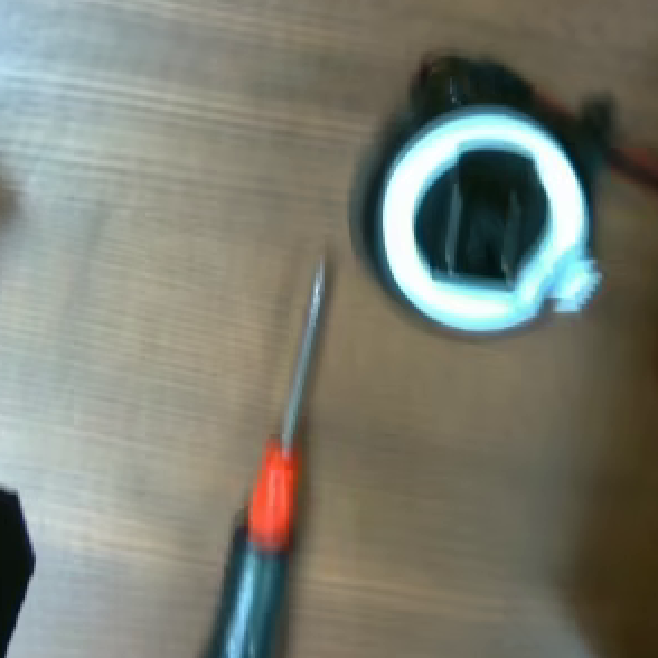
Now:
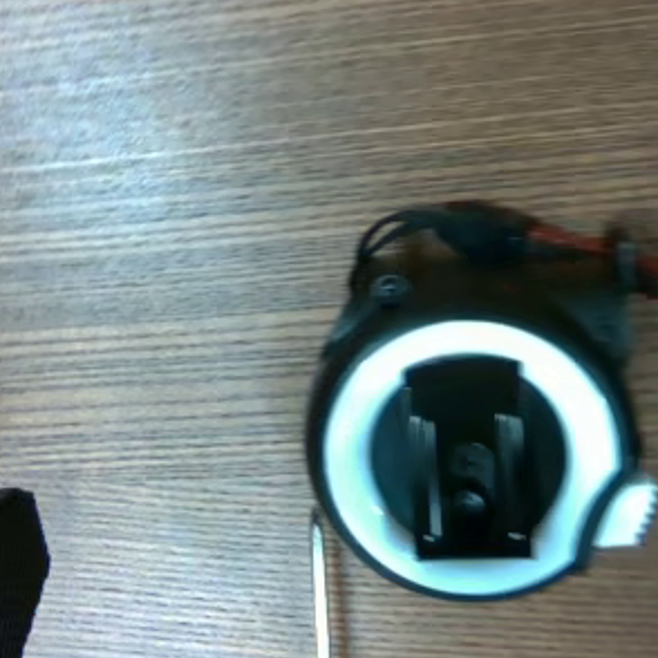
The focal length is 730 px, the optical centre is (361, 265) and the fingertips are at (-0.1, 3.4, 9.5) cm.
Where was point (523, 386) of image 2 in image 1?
[532, 178]
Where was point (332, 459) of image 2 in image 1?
[388, 202]
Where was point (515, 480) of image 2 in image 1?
[513, 240]
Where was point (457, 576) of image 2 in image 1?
[456, 301]
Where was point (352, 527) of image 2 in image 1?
[389, 252]
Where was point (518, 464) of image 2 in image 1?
[517, 230]
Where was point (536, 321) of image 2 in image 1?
[552, 136]
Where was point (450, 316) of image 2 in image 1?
[499, 117]
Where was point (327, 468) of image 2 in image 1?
[383, 208]
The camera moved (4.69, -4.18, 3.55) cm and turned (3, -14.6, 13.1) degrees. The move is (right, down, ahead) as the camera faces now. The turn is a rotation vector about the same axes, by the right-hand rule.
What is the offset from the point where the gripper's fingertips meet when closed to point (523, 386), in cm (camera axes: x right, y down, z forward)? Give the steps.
Same point in image 1: (532, 178)
Lens distortion: small
With the camera's turn undone = (532, 178) rotated by (-3, 14.6, -13.1) degrees = (719, 148)
Shift in y = 148 - 386 = -238 px
Pixels from centre = 148 - 265 = -117 px
Depth = (focal length * move down - pixels from centre * move ahead) / shift = (730 * (-4.18) - (-117) * 3.55) / (-238) = (-3051.4 - (-415.35)) / (-238) = -2636.05 / (-238) = 11.1 cm
Right of the camera = (x - centre x) * depth / focal length = (523 - 361) * 11.1 / 730 = 2.5 cm
Down from the camera = (y - centre y) * depth / focal length = (386 - 265) * 11.1 / 730 = 1.8 cm
Offset = (right, down, depth) - fingertips = (2.5, 1.8, 11.1) - (-0.1, 3.4, 9.5) = (2.6, -1.6, 1.6) cm
Would the fingertips close on that exact spot? no
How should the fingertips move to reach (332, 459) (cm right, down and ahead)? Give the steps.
Same point in image 1: (388, 202)
Lens distortion: small
With the camera's turn undone = (388, 202) rotated by (-3, 14.6, -13.1) degrees = (567, 212)
Shift in y = 212 - 459 = -247 px
Pixels from centre = 212 - 265 = -53 px
Depth = (focal length * move down - pixels from centre * move ahead) / shift = (730 * (-4.18) - (-53) * 3.55) / (-247) = (-3051.4 - (-188.15)) / (-247) = -2863.25 / (-247) = 11.6 cm
Right of the camera = (x - centre x) * depth / focal length = (332 - 361) * 11.6 / 730 = -0.5 cm
Down from the camera = (y - centre y) * depth / focal length = (459 - 265) * 11.6 / 730 = 3.1 cm
Offset = (right, down, depth) - fingertips = (-0.5, 3.1, 11.6) - (-0.1, 3.4, 9.5) = (-0.4, -0.3, 2.1) cm
Would the fingertips close on that exact spot? no
